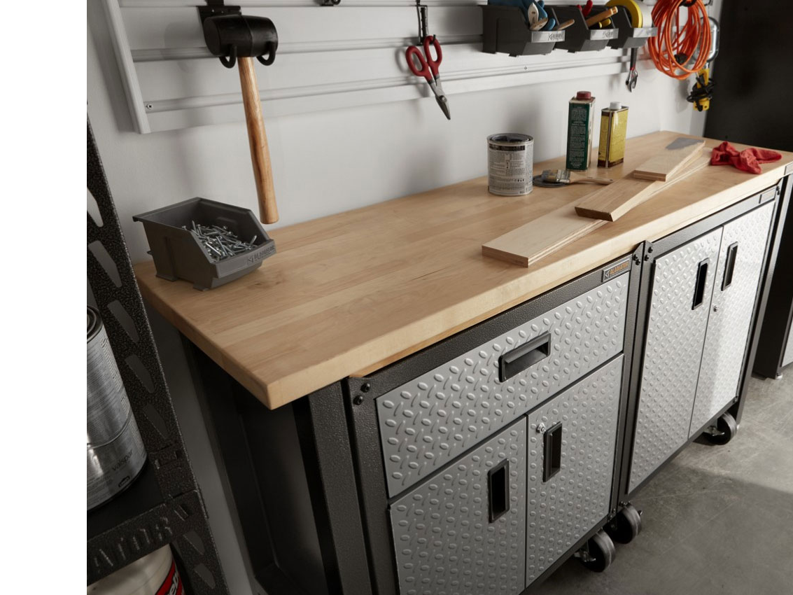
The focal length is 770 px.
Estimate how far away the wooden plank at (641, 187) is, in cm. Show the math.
Opposite edges: (583, 216), (704, 146)
Actual size parallel to the image plane ~ 27.5 cm
Apparent size = sqrt((704 - 583)**2 + (216 - 146)**2) = 140 px
Distance from the camera = focal length * actual size / apparent size = 770 * 27.5 / 140 = 151.2 cm
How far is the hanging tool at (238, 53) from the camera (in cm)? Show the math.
Opposite edges: (209, 0), (278, 221)
Actual size parallel to the image plane ~ 36.9 cm
Apparent size = sqrt((278 - 209)**2 + (221 - 0)**2) = 232 px
Distance from the camera = focal length * actual size / apparent size = 770 * 36.9 / 232 = 122.5 cm
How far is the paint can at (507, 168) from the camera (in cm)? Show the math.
Opposite edges: (510, 132), (510, 196)
Actual size parallel to the image plane ~ 13.5 cm
Apparent size = 196 - 132 = 64 px
Distance from the camera = focal length * actual size / apparent size = 770 * 13.5 / 64 = 162.4 cm
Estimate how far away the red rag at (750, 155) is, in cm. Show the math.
Opposite edges: (712, 148), (779, 160)
Actual size parallel to the image plane ~ 16.2 cm
Apparent size = sqrt((779 - 712)**2 + (160 - 148)**2) = 68 px
Distance from the camera = focal length * actual size / apparent size = 770 * 16.2 / 68 = 183.4 cm
